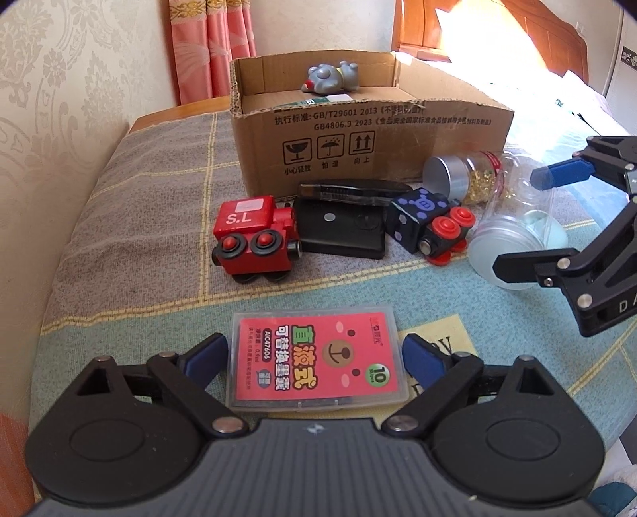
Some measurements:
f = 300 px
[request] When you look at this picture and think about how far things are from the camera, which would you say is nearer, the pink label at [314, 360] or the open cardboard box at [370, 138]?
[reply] pink label
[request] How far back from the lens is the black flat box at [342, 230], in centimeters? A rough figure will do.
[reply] 20
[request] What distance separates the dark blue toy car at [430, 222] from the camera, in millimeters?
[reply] 180
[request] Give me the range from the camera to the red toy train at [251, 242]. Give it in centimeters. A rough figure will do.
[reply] 16
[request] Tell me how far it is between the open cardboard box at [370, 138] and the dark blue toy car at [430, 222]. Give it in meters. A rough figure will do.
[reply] 0.08
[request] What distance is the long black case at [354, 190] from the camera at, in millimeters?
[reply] 199
